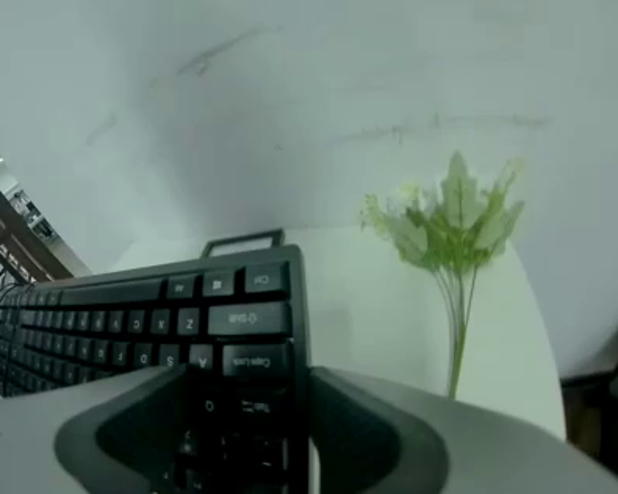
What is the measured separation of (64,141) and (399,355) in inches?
29.31

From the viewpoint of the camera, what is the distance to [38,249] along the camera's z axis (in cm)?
109.8

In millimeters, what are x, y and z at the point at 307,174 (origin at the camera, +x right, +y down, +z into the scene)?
(0, -106, 341)

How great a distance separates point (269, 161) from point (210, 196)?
0.14m

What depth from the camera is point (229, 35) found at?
0.718ft

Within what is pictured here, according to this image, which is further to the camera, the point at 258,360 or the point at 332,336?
the point at 332,336

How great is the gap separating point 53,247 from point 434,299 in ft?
20.22

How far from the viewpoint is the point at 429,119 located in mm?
264

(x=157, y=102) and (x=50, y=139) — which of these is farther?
(x=50, y=139)

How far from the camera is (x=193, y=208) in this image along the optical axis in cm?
41.9

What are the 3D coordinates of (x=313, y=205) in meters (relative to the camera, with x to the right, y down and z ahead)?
(0.008, -0.066, 0.375)

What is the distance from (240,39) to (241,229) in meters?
0.31

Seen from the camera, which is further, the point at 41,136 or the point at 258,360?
the point at 41,136

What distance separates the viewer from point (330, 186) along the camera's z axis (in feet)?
1.14

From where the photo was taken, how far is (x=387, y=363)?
0.22 m

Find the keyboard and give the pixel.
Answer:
(140, 318)

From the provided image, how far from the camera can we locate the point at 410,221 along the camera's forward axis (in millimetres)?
282

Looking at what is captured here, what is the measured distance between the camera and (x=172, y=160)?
1.154 ft
